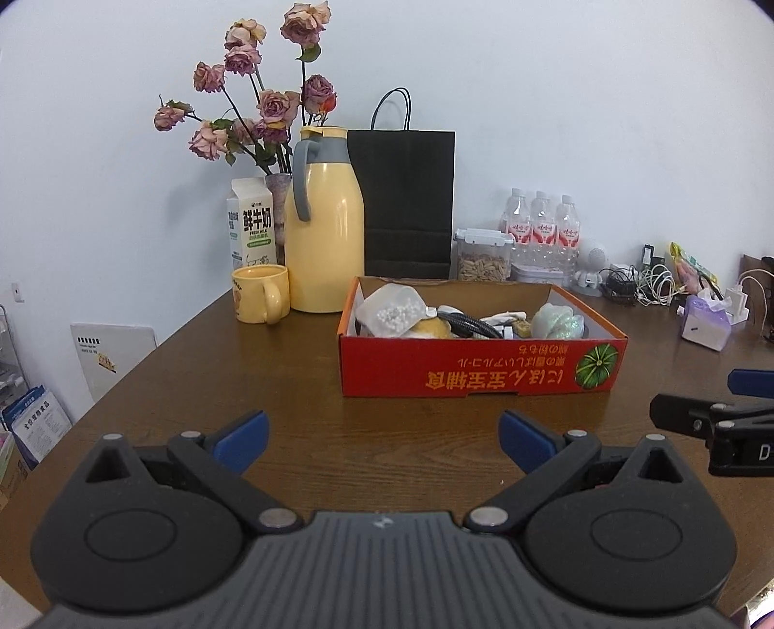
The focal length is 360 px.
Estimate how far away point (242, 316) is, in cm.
55.7
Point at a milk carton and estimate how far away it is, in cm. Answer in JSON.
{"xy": [251, 221], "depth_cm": 62.5}
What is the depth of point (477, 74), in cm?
65.9
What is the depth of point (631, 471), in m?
0.067
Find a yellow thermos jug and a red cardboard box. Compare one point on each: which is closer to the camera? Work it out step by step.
Yellow thermos jug: at (323, 206), depth ≈ 54.1 cm
Red cardboard box: at (377, 367), depth ≈ 35.7 cm
Comparison: 35.7 < 54.1
Closer to the camera: red cardboard box
